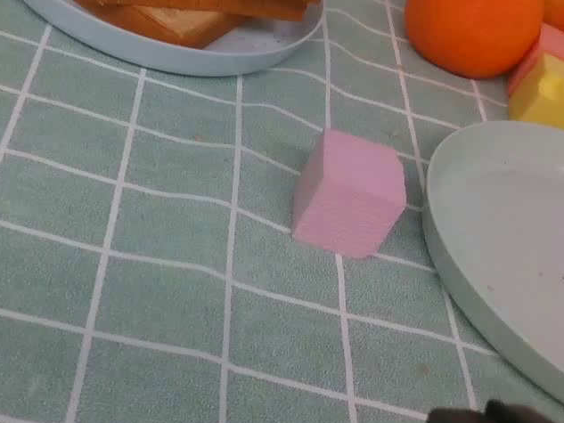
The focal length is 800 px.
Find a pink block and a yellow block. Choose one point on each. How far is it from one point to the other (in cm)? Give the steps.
Pink block: pixel (349, 195), depth ≈ 30.7 cm
Yellow block: pixel (558, 96), depth ≈ 42.2 cm
Gap in the image plane ≈ 14.7 cm
Depth gap = 42.2 − 30.7 = 11.5 cm
Total distance = √(gap in the image plane² + depth gap²) = √(14.7² + 11.5²) = 18.7 cm
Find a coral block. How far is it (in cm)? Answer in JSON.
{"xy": [563, 50], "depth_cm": 45.3}
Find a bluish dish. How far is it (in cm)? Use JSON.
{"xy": [167, 56], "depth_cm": 36.9}
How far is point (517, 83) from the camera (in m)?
0.461
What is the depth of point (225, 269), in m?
0.295
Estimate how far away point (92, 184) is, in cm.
30.6
